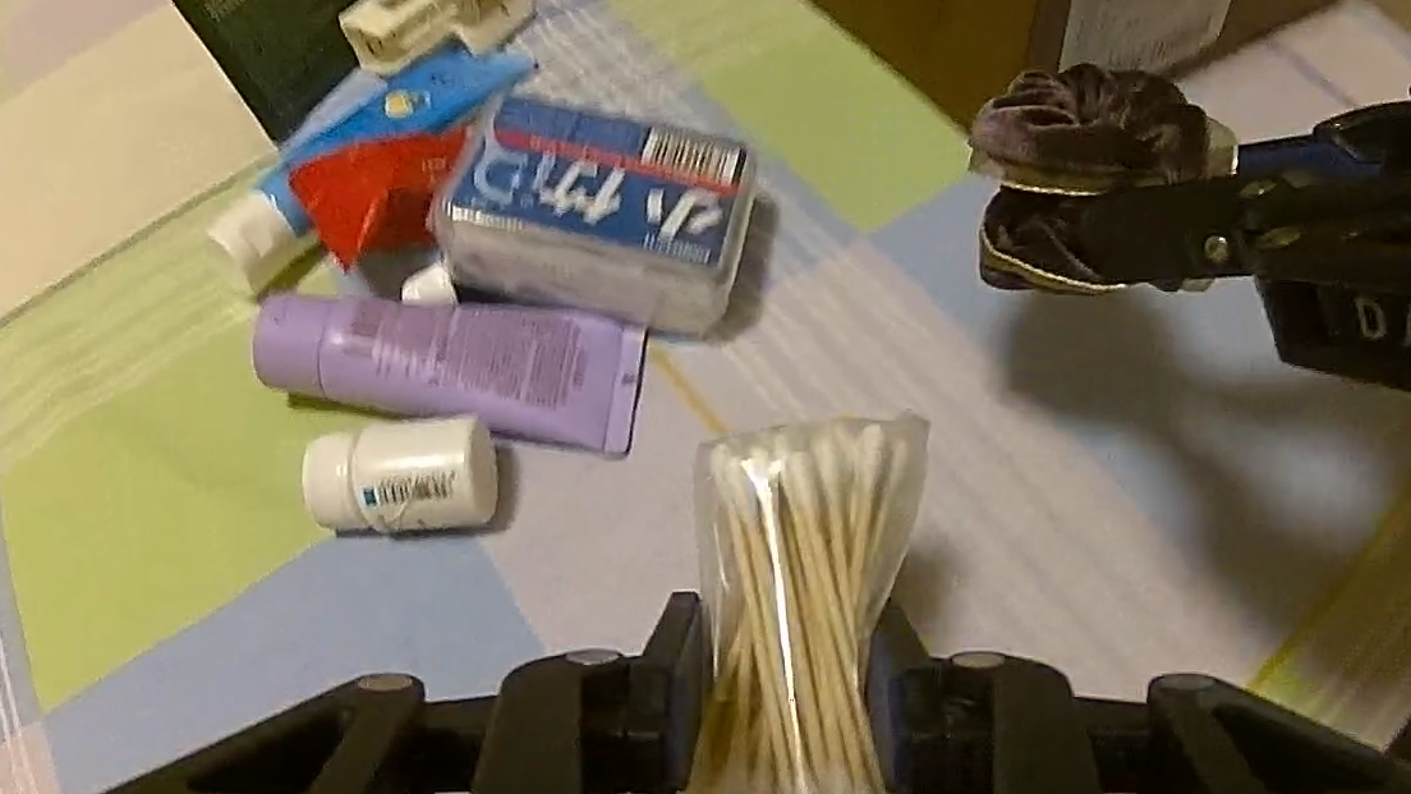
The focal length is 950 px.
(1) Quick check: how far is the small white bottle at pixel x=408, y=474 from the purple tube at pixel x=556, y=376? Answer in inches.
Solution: approx. 2.0 in
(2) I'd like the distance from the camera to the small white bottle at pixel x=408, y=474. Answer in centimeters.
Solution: approx. 21.7 cm
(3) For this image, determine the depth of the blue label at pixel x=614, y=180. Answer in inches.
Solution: approx. 10.0 in
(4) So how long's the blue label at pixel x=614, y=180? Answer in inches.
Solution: approx. 3.0 in
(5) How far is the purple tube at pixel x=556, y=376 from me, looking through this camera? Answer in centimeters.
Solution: approx. 25.2 cm
